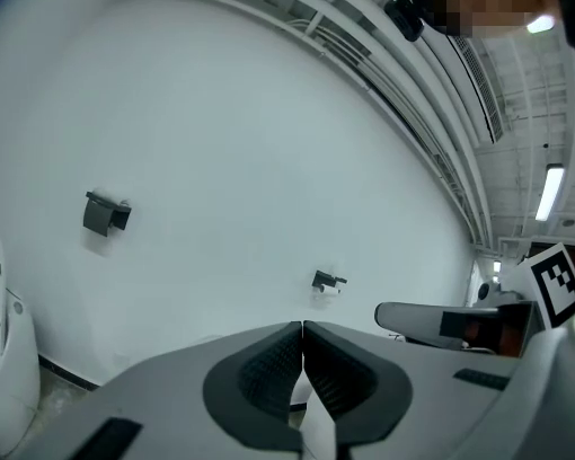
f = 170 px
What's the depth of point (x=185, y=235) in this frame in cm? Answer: 68.5
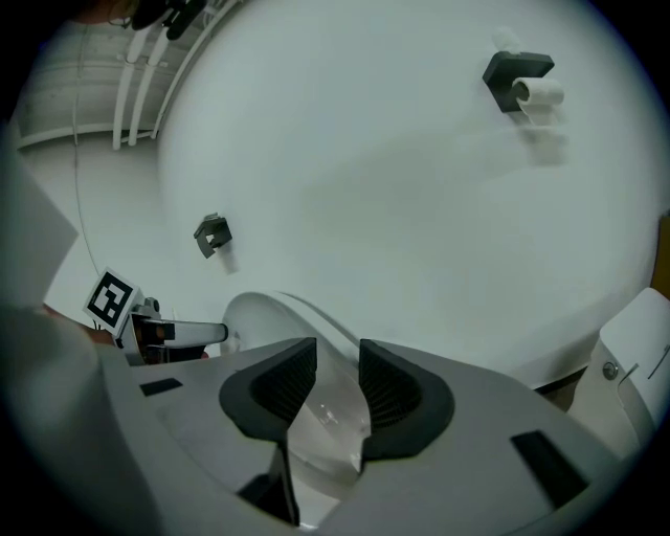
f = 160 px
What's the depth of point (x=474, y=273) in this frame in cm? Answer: 29.5
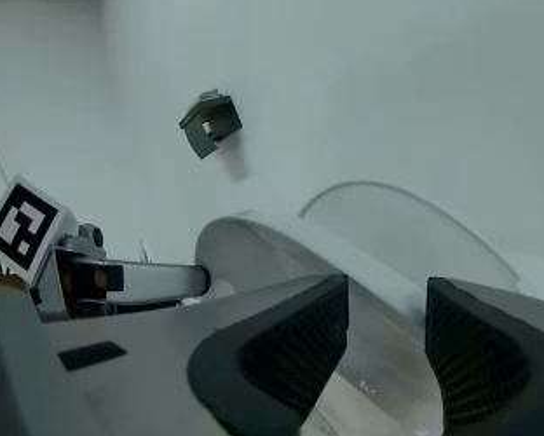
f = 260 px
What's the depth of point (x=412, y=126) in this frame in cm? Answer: 40.2
